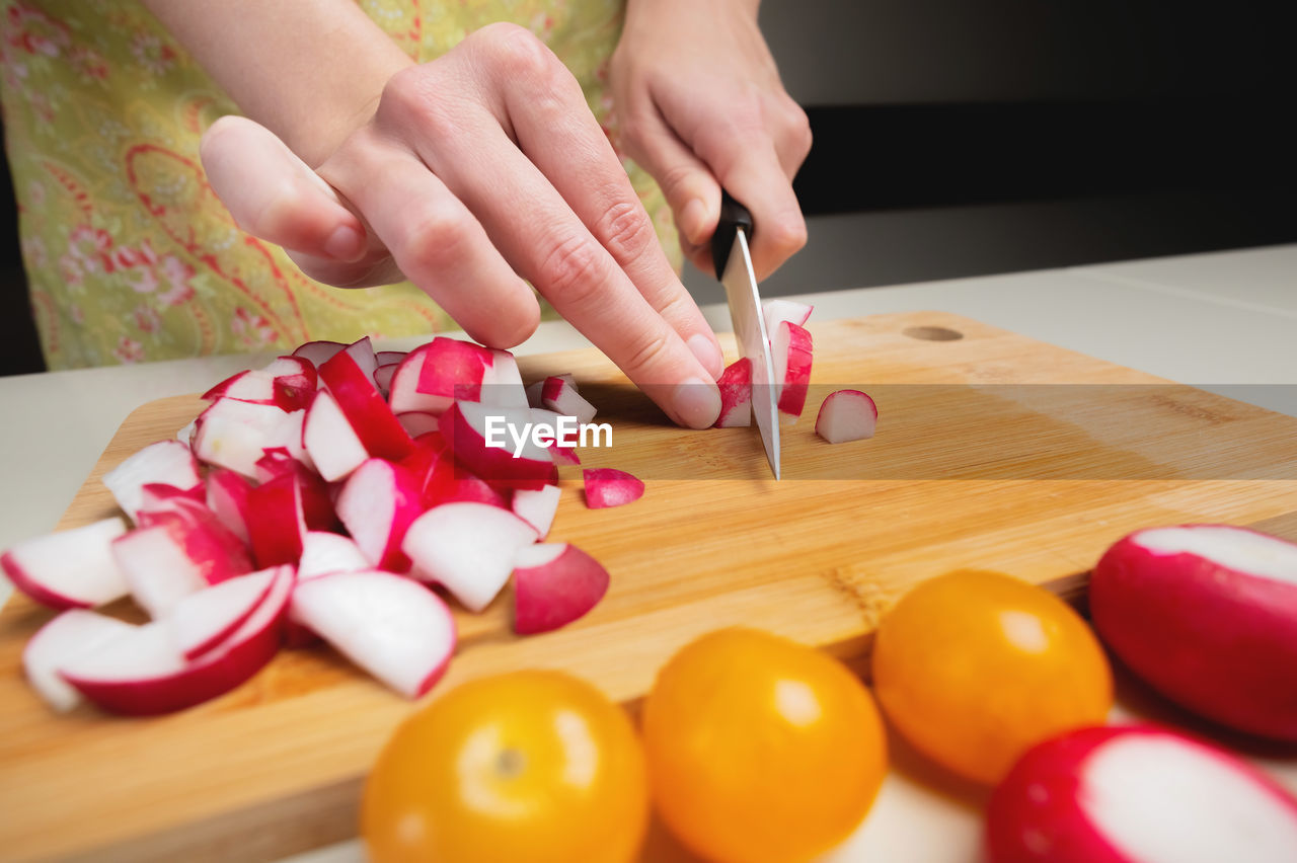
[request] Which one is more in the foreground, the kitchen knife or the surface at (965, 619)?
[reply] surface at (965, 619)
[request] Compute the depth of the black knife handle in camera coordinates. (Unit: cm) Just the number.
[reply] 28.5
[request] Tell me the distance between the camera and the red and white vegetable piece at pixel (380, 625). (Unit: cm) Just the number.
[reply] 16.4
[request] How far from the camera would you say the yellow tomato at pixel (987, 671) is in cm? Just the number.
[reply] 14.6
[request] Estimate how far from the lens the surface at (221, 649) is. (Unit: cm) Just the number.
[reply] 15.8
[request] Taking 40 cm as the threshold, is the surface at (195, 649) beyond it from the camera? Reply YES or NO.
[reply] NO
